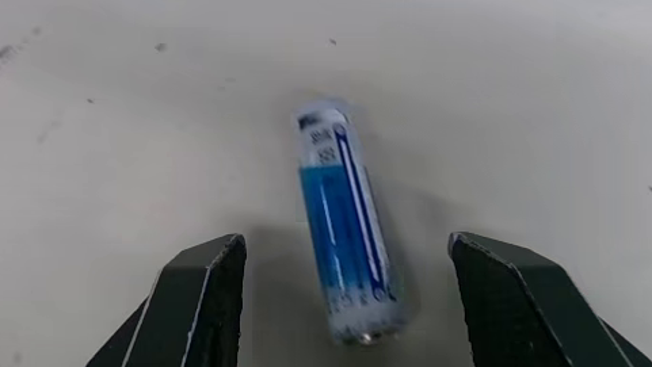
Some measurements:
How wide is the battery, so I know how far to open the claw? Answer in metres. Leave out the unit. 0.014
